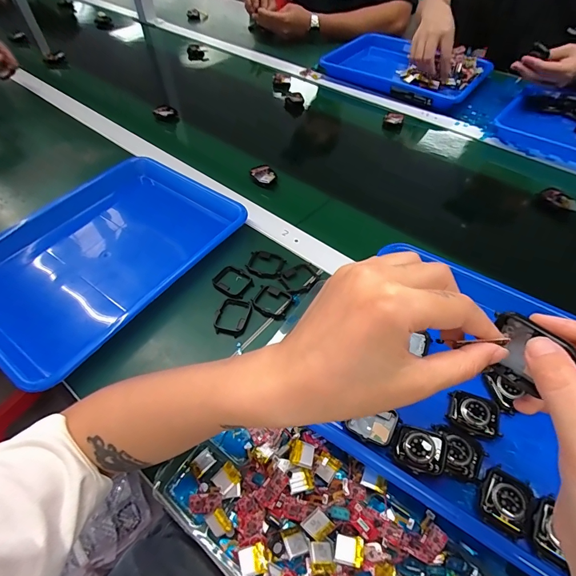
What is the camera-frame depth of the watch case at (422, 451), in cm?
30.1
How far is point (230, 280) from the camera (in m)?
0.448
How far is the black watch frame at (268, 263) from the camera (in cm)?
46.5
